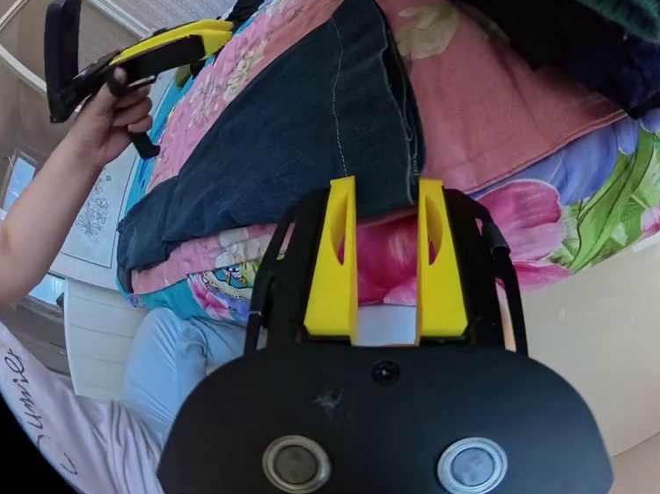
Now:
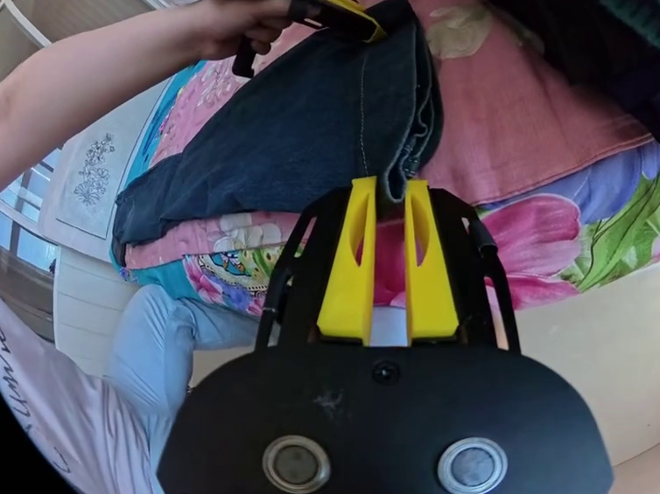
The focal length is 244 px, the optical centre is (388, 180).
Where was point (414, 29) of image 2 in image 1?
[384, 32]
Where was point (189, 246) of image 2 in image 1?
[192, 265]
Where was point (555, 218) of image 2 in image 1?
[534, 202]
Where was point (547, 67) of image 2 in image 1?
[514, 56]
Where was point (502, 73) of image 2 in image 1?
[470, 68]
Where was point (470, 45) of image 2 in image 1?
[439, 43]
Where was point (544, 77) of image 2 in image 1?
[511, 66]
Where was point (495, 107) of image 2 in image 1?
[466, 101]
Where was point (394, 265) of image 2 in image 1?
[383, 262]
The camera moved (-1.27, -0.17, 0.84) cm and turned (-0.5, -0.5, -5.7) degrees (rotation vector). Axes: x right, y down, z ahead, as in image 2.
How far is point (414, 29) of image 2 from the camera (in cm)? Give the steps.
Match in image 1: (384, 32)
Lens distortion: too large to triangulate
Depth ≈ 21.1 cm
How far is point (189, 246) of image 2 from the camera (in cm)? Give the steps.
Match in image 1: (192, 265)
Lens distortion: too large to triangulate
Depth ≈ 32.0 cm
